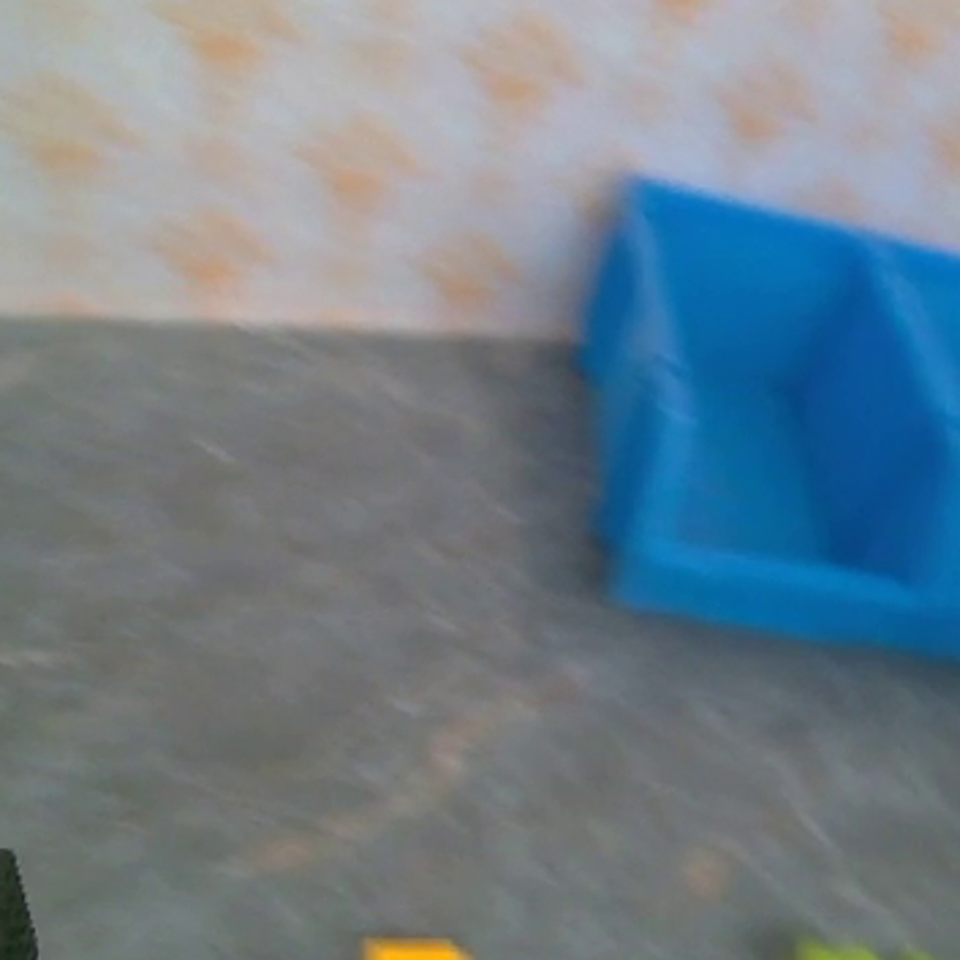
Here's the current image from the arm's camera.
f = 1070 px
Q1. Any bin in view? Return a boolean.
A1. True

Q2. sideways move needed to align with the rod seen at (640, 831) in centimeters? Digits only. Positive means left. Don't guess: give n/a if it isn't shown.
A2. n/a

